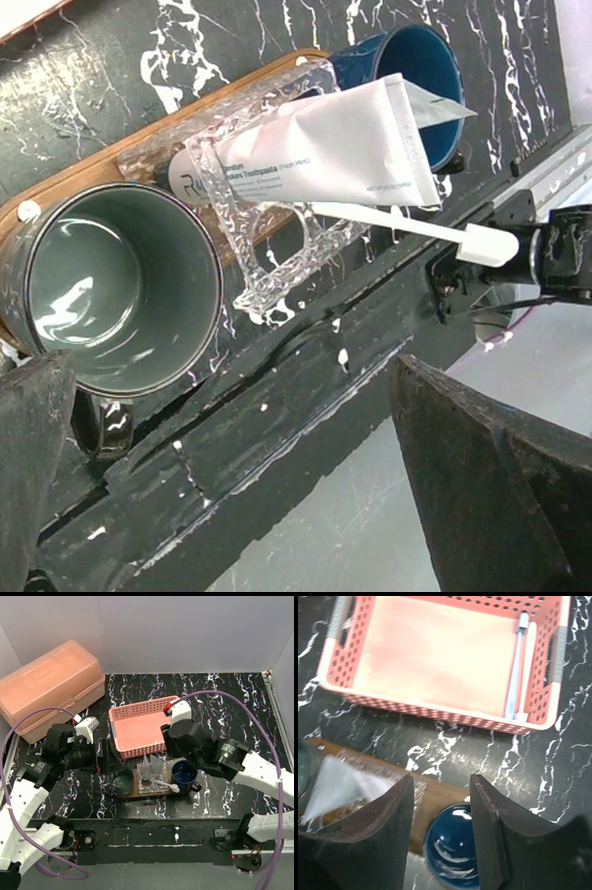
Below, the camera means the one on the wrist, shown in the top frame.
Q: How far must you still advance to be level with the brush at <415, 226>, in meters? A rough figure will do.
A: 0.13 meters
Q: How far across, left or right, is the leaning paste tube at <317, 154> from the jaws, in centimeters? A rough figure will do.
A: Right by 3 centimeters
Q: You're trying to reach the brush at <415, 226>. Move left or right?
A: Right
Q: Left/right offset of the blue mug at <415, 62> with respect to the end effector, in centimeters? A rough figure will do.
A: Right by 12 centimeters
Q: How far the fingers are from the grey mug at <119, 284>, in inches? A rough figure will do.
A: 7 inches
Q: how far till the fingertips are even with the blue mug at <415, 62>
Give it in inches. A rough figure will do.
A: 10 inches
